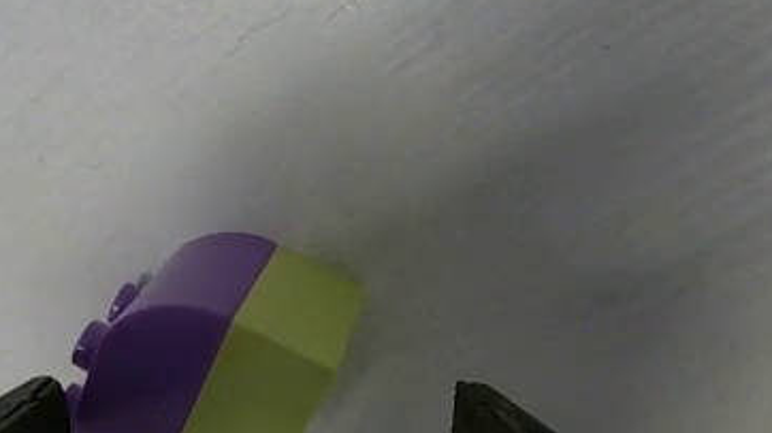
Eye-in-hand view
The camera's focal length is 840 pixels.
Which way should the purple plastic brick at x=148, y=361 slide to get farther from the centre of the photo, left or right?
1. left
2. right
1

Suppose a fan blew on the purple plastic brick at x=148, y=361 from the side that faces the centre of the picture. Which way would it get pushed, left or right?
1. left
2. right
1

